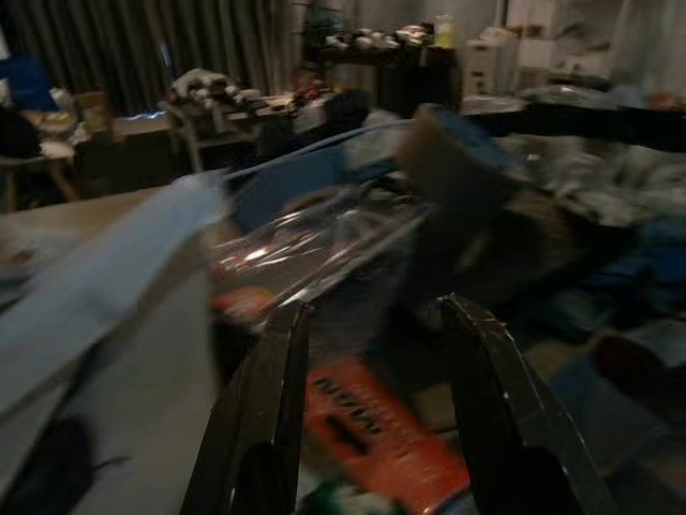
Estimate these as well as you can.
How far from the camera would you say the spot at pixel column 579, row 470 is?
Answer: I'd say 6.0 centimetres.
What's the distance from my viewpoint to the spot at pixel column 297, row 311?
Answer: 10.1 centimetres or so.
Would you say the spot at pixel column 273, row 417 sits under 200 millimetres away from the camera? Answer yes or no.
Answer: yes
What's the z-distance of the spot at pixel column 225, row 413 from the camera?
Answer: About 7.2 centimetres from the camera.
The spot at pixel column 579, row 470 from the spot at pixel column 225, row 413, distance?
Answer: It comes to 5.4 centimetres.
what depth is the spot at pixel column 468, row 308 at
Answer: About 9.5 centimetres from the camera.
